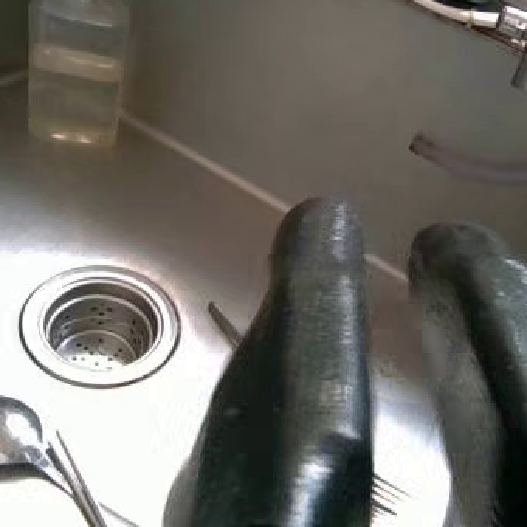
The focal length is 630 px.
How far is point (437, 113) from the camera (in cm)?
47.9
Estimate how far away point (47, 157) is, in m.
0.56
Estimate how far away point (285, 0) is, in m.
0.49
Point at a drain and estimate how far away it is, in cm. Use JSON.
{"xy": [99, 326], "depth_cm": 46.4}
